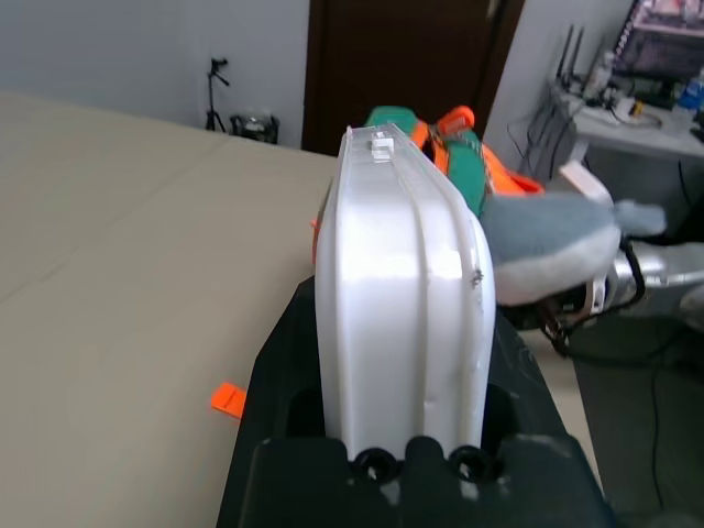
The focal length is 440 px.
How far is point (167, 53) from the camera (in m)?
2.172
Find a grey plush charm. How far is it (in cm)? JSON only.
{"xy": [553, 241], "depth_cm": 24.3}
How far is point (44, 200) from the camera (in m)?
0.559
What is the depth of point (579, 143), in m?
1.414
